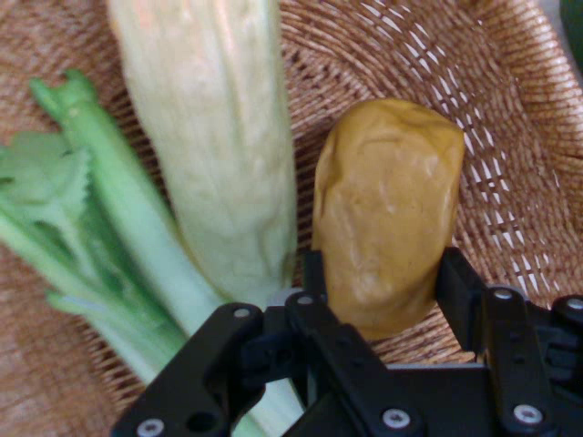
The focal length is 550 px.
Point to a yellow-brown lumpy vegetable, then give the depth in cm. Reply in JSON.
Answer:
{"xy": [387, 209], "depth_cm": 18.7}

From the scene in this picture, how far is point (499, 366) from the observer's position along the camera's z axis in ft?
0.357

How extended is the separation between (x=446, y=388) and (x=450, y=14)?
0.460 ft

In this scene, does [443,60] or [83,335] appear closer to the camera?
[443,60]

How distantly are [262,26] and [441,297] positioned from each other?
0.353 ft

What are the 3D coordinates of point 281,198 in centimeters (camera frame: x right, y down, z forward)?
(-0.4, -0.7, 20.0)

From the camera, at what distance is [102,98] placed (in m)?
0.248

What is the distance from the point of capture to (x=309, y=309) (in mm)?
143

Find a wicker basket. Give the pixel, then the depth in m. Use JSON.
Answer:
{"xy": [509, 110], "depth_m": 0.199}

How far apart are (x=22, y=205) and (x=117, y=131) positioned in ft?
0.151

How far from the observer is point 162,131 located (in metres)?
0.185

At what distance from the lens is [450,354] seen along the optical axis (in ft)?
0.821

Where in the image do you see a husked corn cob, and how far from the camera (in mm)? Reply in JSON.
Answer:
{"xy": [219, 154], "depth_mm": 183}

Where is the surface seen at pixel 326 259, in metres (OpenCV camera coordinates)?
(0.012, 0.014, 0.192)

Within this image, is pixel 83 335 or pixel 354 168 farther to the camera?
pixel 83 335

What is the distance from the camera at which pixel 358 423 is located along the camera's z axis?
0.095 metres

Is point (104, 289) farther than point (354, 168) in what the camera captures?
Yes

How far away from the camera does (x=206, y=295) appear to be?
0.216 meters

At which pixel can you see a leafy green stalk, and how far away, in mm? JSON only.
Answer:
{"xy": [90, 219], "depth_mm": 214}

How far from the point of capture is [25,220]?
0.209m

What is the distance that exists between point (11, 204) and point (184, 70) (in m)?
0.093
